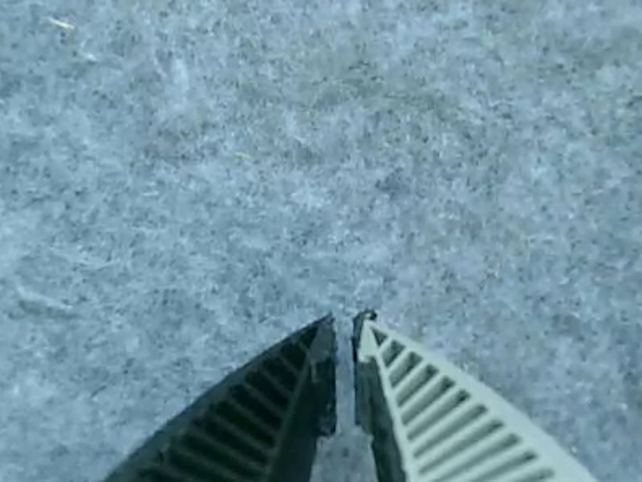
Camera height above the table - 135 mm
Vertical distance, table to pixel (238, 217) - 0 mm
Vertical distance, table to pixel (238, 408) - 31 mm
